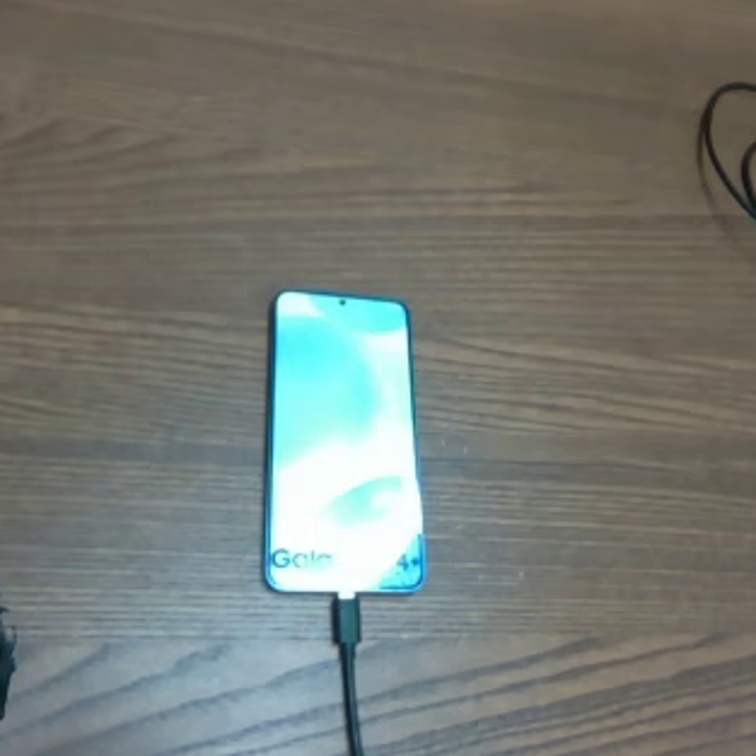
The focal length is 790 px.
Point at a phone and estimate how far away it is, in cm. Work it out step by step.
Pixel: (346, 503)
Edges: (345, 295), (345, 592)
Span in the image = 592 − 295 = 297 px
True span ≈ 15.6 cm
Distance from the camera = focal length × true span / span in the image = 790 × 15.6 / 297 = 41.5 cm
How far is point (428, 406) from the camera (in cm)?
42.1
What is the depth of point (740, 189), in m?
0.568
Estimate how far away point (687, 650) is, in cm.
39.4
